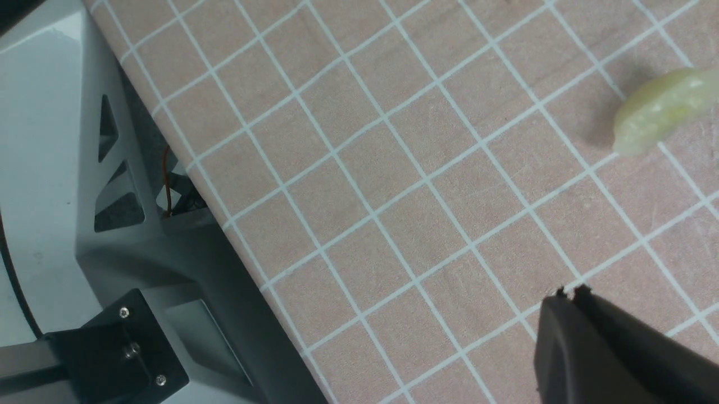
Q1. What's the length of the vector from the spot at pixel [341, 290] to the spot at pixel [500, 59]? Use mm. No need to be exact.
A1. about 176 millimeters

Q2. Depth reading at the spot at pixel [268, 123]? Use mm. No need to be exact.
A2. about 344 millimeters

Q3. Report the depth value at the spot at pixel [444, 193]. Use mm. No need to be exact.
A3. about 315 millimeters

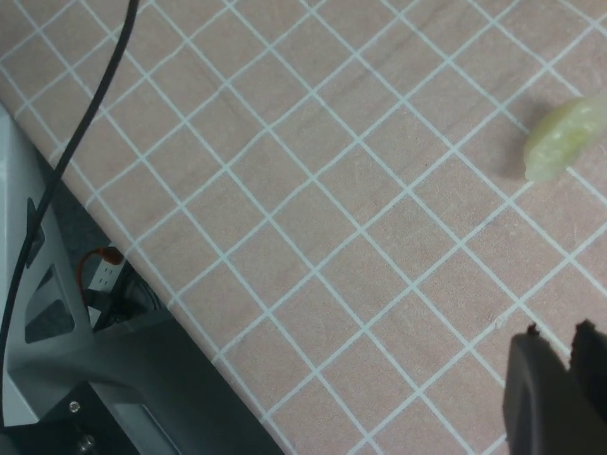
Q4. What's the length of the vector from the spot at pixel [262, 202] to the spot at pixel [480, 145]? Use mm. No need to be exact.
A4. about 149 millimeters

Q5. Depth reading at the spot at pixel [317, 306]? Use mm. No need to be exact.
A5. about 366 millimeters

Q6. Report the depth value at the spot at pixel [94, 344]. Use mm. No need to be exact.
A6. about 643 millimeters

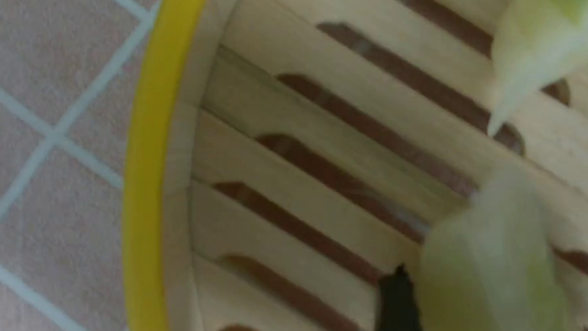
Q7. What's the length of the vector from the spot at pixel [427, 219] to the spot at pixel [89, 258]? Use mm. No need to be exact.
A7. about 94 millimeters

Q8. Depth reading at the spot at pixel [12, 81]? Use mm. No need to be exact.
A8. about 166 millimeters

Q9. Report the depth value at the spot at pixel [543, 222]. Use mm. No need to be exact.
A9. about 133 millimeters

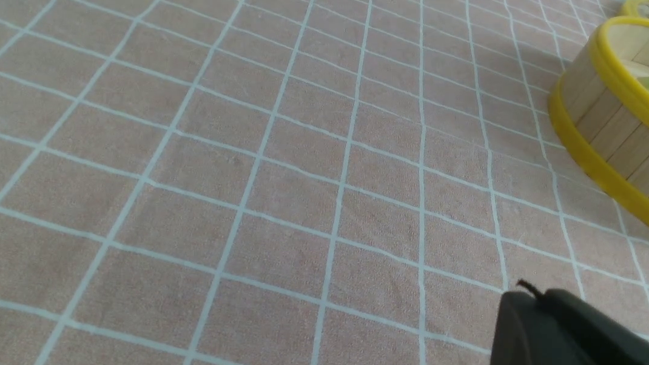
Q10. What's the length of the vector from the spot at pixel [331, 163] to the spot at pixel [195, 171]? Use mm. No need to be exact.
A10. about 86 millimeters

Q11. Depth reading at the spot at pixel [13, 317]? Use mm. No need to be exact.
A11. about 210 millimeters

Q12. Report the depth value at the spot at pixel [195, 171]. Use mm. No need to be exact.
A12. about 297 millimeters

